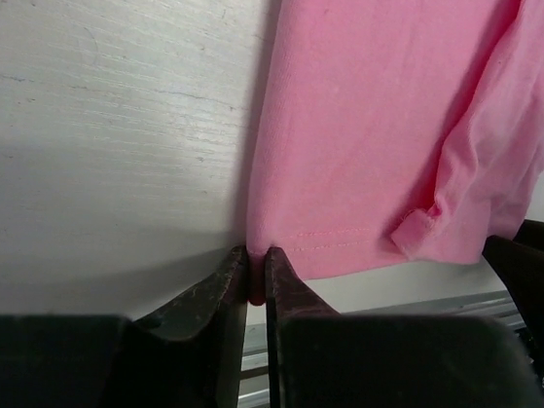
which is deeper point (532, 52) or point (114, 33) Answer: Point (532, 52).
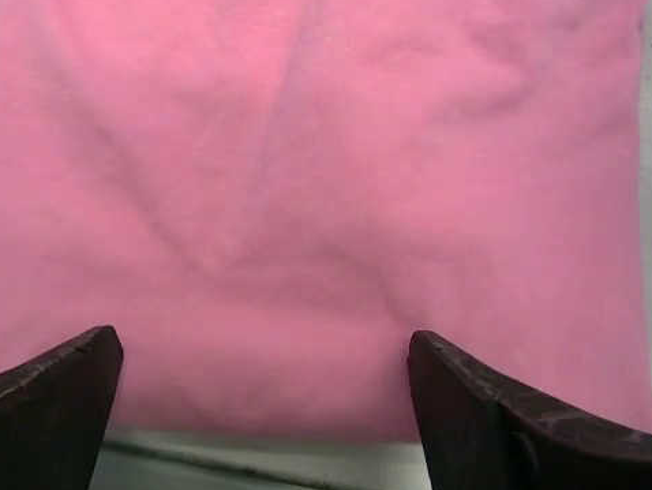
which is deeper point (640, 183) or point (53, 307) Answer: Point (640, 183).
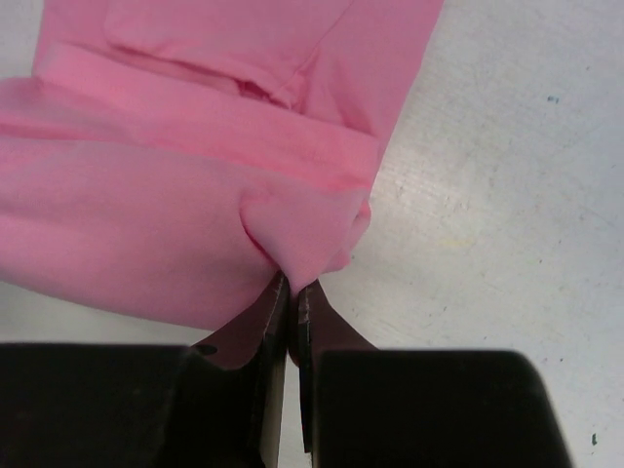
which is deeper point (439, 139) or point (128, 240) Answer: Point (439, 139).
